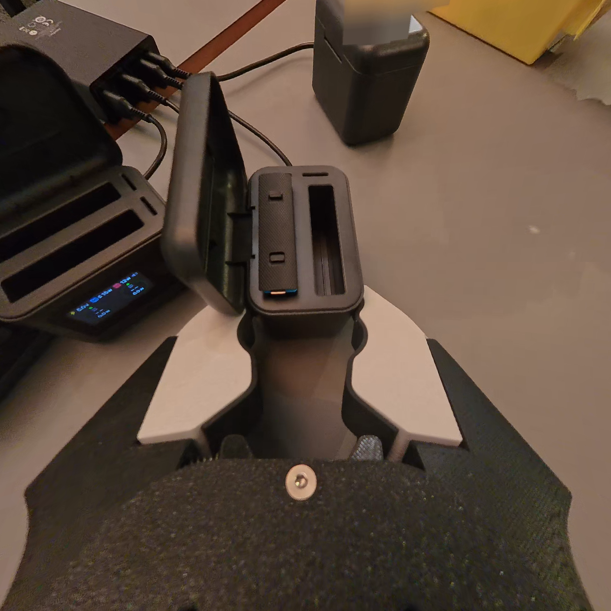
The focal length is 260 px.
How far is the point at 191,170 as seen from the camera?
7.3 cm

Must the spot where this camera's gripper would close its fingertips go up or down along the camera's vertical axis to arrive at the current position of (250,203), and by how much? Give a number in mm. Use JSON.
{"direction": "up", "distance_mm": 37}

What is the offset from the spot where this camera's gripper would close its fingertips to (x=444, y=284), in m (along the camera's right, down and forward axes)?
(0.089, -0.004, 0.018)

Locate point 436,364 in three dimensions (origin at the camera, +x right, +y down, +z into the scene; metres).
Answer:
(0.041, 0.019, 0.081)

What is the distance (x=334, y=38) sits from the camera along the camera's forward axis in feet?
0.524

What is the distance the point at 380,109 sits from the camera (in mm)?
174

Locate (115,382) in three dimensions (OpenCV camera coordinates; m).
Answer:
(-0.100, 0.040, 0.135)

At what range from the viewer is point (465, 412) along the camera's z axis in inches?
2.63

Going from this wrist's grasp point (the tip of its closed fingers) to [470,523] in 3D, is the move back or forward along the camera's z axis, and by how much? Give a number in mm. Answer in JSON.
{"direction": "back", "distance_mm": 99}

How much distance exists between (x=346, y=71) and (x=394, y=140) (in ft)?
0.207

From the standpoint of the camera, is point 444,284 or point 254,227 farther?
point 444,284

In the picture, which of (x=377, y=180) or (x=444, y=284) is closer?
(x=444, y=284)

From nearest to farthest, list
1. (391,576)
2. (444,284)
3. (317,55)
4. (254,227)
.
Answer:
1. (391,576)
2. (254,227)
3. (444,284)
4. (317,55)

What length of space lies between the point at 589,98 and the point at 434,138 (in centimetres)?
15.8

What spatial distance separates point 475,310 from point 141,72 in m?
0.295

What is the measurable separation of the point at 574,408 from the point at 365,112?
215mm

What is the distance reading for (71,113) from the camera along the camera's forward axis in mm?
104

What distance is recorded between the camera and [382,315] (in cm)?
10.3

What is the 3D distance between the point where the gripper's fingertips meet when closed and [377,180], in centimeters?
10.7

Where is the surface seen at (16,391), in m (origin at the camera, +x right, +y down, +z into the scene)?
(-0.149, 0.044, 0.132)

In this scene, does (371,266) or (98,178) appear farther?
(371,266)

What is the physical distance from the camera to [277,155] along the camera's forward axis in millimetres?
192

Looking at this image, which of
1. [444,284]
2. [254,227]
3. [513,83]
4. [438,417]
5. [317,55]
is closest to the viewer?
[438,417]

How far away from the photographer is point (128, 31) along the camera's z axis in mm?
192

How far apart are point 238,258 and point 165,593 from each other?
0.095 meters

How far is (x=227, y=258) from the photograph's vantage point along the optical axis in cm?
10.5

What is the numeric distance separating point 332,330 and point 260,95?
0.691 ft
